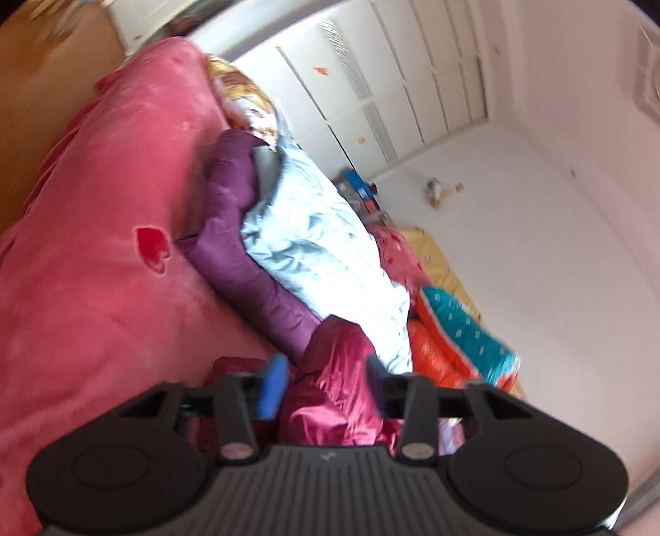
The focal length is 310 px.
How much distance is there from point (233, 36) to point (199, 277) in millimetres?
2379

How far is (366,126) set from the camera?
218.7 cm

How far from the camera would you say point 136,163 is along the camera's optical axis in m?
0.235

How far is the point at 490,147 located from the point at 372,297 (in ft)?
8.953

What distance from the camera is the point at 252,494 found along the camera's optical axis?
0.154ft

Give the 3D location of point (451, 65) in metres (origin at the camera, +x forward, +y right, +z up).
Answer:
(1.878, 1.021, 1.855)

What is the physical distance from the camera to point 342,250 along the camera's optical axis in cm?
36.4

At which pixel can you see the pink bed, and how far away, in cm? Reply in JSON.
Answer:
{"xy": [103, 288], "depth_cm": 15.5}

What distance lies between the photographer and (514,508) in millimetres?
38

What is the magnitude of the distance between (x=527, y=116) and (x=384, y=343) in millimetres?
2695

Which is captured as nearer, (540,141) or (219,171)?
(219,171)

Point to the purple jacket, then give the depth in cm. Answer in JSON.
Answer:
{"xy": [247, 264], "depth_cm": 27.1}

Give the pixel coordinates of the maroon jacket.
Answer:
(338, 379)

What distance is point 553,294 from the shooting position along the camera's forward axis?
166.9cm

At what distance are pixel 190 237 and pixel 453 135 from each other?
2989mm

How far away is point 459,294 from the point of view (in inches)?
74.97

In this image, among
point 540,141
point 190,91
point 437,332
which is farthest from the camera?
point 540,141

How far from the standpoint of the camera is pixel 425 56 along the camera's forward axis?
1782 mm

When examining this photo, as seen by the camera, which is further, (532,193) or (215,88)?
(532,193)

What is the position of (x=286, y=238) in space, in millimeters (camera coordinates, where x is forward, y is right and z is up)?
(317, -43, 54)
